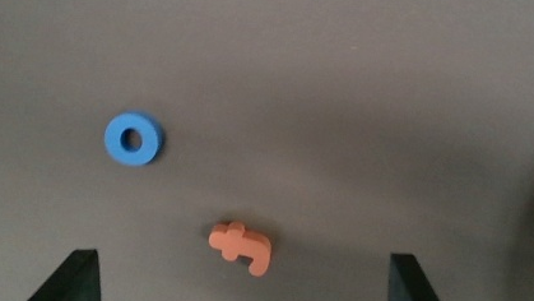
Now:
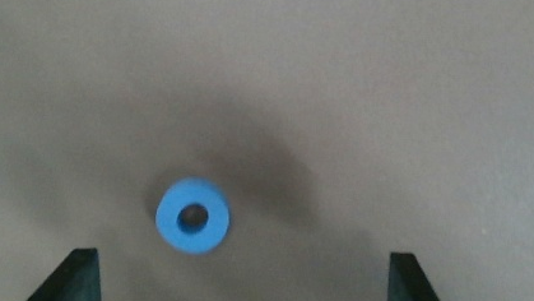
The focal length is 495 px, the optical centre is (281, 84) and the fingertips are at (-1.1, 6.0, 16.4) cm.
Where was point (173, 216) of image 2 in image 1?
[116, 144]
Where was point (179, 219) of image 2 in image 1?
[121, 141]
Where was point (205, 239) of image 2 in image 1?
[145, 152]
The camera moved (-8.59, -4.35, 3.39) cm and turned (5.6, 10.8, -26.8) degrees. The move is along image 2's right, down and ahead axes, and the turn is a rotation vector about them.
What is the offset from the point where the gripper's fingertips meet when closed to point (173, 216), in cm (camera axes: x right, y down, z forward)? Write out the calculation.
Match in image 1: (116, 144)
Lens distortion: small
Without the rotation = (116, 144) rotated by (-5.6, -10.8, 26.8) degrees = (-17, 87)
Parallax in x = -17 - 173 = -190 px
Pixels from centre = -17 - 281 = -298 px
Depth = (focal length * move right - pixels from centre * move ahead) / parallax = (495 * (-8.59) - (-298) * 3.39) / (-190) = (-4252.05 - (-1010.22)) / (-190) = -3241.83 / (-190) = 17.1 cm
Right of the camera = (x - centre x) * depth / focal length = (173 - 281) * 17.1 / 495 = -3.7 cm
Down from the camera = (y - centre y) * depth / focal length = (216 - 84) * 17.1 / 495 = 4.6 cm
From the fingertips = (right, down, depth) - fingertips = (-3.7, 4.6, 17.1) - (-1.1, 6.0, 16.4) = (-2.6, -1.4, 0.7) cm
Between the fingers? maybe
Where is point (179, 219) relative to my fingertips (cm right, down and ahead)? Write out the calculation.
Match in image 1: (121, 141)
Lens distortion: small
Without the rotation = (121, 141) rotated by (-5.6, -10.8, 26.8) degrees = (-10, 87)
Parallax in x = -10 - 179 = -189 px
Pixels from centre = -10 - 281 = -291 px
Depth = (focal length * move right - pixels from centre * move ahead) / parallax = (495 * (-8.59) - (-291) * 3.39) / (-189) = (-4252.05 - (-986.49)) / (-189) = -3265.56 / (-189) = 17.3 cm
Right of the camera = (x - centre x) * depth / focal length = (179 - 281) * 17.3 / 495 = -3.6 cm
Down from the camera = (y - centre y) * depth / focal length = (219 - 84) * 17.3 / 495 = 4.7 cm
From the fingertips = (right, down, depth) - fingertips = (-3.6, 4.7, 17.3) - (-1.1, 6.0, 16.4) = (-2.5, -1.3, 0.9) cm
Between the fingers? maybe
